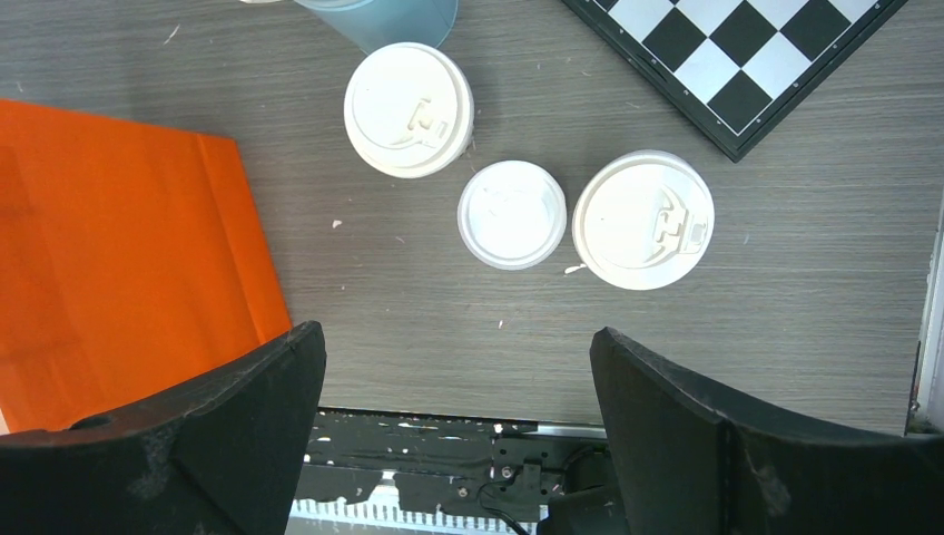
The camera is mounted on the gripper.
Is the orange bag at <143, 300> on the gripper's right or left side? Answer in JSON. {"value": "left"}
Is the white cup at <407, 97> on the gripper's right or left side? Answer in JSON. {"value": "left"}
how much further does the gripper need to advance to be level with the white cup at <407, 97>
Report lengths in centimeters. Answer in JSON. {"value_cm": 21.2}
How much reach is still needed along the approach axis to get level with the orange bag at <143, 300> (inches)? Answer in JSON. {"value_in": 4.5}
